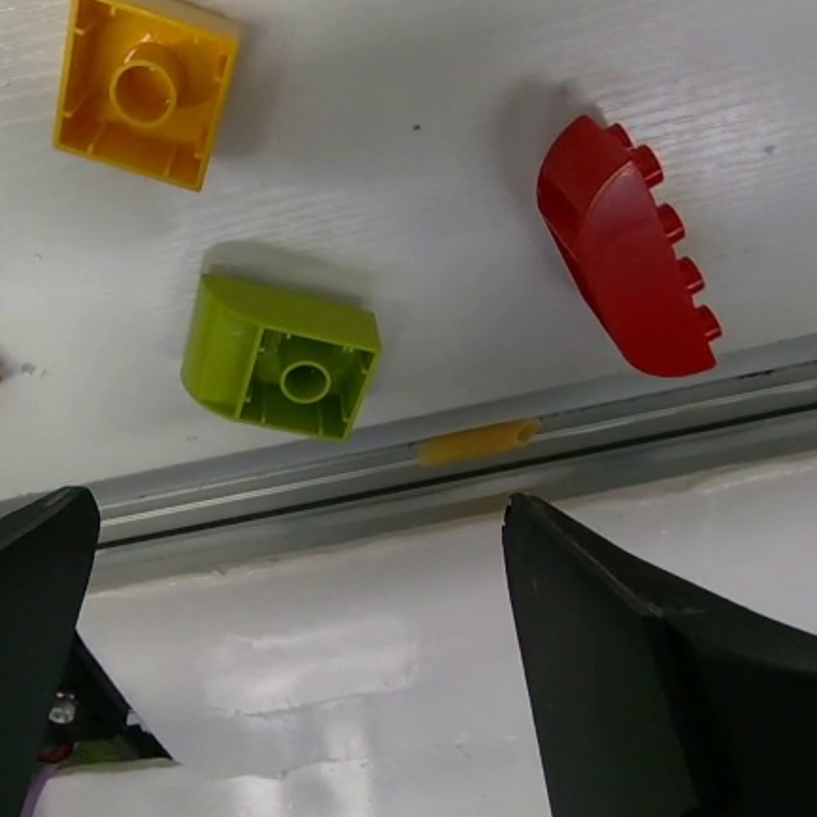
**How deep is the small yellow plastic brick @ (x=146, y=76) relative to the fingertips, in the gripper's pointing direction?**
Approximately 0.067 m

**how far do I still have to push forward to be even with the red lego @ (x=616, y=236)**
Approximately 0.053 m

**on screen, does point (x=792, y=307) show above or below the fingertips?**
Above

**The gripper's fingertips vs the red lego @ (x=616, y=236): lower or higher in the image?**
Lower

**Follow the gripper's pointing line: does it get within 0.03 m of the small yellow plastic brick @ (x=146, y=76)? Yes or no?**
No

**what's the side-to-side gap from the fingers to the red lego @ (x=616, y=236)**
Right 0.070 m

